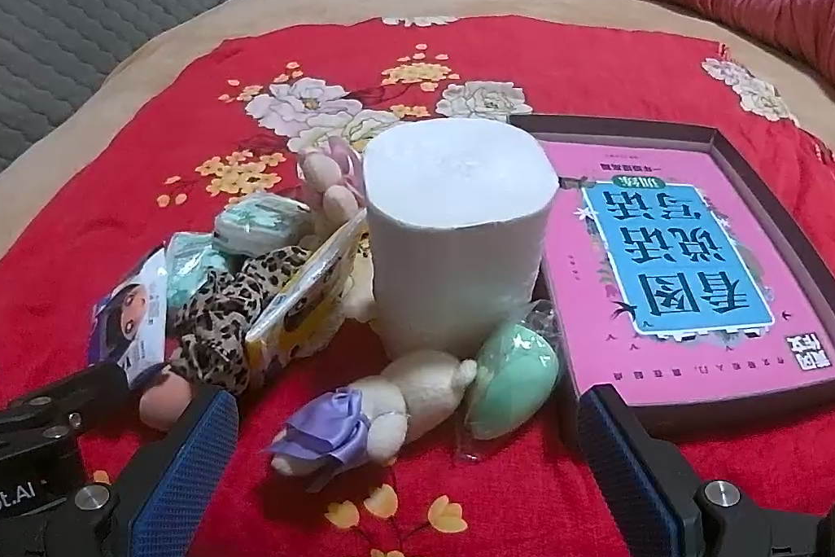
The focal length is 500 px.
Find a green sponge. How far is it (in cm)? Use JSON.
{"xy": [514, 378], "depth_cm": 23.1}
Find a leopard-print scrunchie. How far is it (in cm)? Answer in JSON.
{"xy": [225, 309], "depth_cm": 24.2}
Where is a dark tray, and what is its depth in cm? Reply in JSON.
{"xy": [795, 227], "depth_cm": 31.7}
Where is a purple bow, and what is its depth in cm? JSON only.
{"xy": [328, 426], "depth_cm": 21.1}
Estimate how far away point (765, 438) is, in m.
0.217
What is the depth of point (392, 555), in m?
0.214
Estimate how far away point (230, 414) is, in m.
0.116
